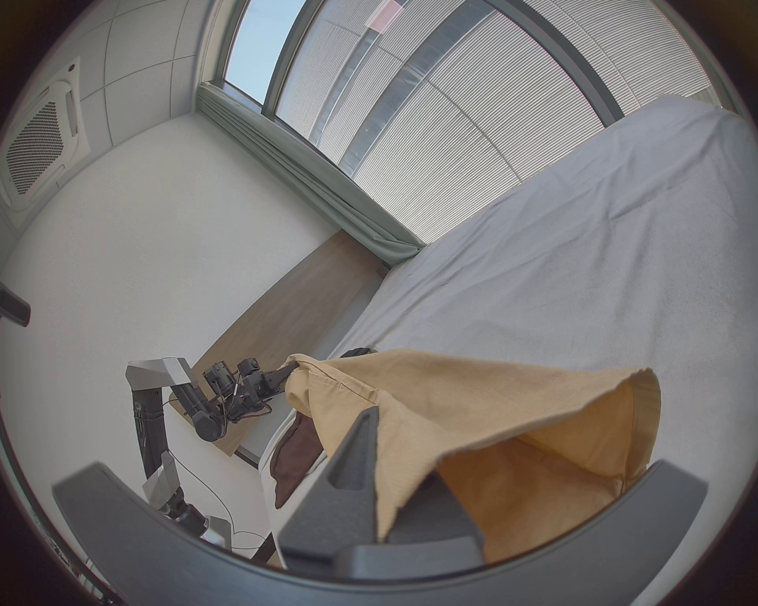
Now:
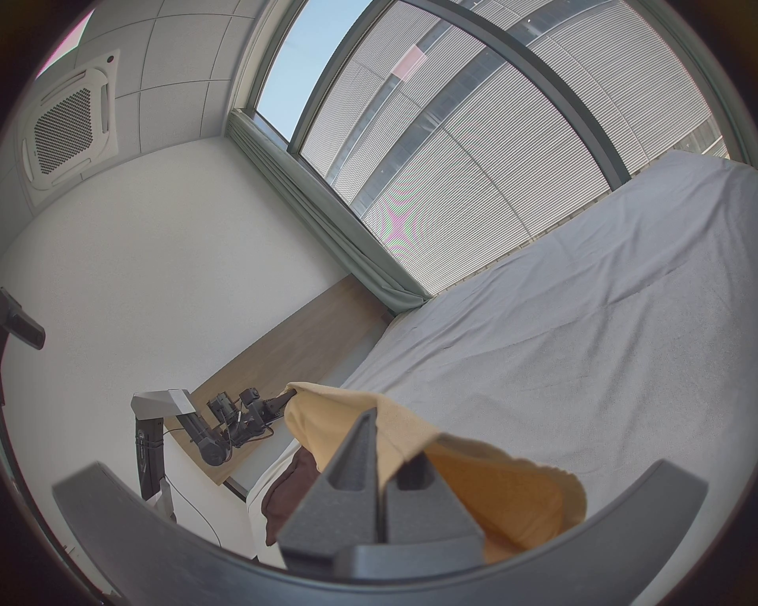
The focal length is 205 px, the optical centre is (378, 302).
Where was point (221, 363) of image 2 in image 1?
[219, 333]
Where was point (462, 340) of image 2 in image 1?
[458, 275]
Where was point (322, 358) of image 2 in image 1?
[319, 316]
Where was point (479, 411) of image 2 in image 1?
[481, 336]
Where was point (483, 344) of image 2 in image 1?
[481, 274]
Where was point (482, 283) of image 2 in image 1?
[476, 222]
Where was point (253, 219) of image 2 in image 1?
[234, 187]
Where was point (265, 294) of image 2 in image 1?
[255, 259]
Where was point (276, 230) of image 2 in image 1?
[259, 194]
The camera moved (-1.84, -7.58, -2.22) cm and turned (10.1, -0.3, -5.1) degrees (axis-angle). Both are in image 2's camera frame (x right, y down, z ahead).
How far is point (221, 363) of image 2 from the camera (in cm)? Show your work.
Same point in image 1: (219, 333)
Lens distortion: too large to triangulate
Estimated depth ~ 83.7 cm
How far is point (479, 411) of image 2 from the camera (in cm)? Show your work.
Same point in image 1: (481, 336)
Lens distortion: too large to triangulate
Estimated depth ~ 34.8 cm
